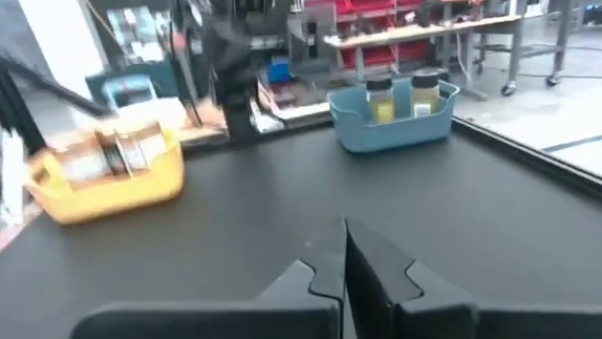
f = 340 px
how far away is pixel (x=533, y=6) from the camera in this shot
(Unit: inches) Close to 134.0 in.
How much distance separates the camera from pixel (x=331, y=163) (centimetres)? It's 53.7 cm away.
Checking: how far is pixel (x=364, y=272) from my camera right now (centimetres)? I'd estimate 7.9 cm.
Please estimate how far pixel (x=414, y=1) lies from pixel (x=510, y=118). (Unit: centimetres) 153.8 cm or so.
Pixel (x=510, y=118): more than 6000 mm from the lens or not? No
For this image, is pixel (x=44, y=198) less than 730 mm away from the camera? Yes
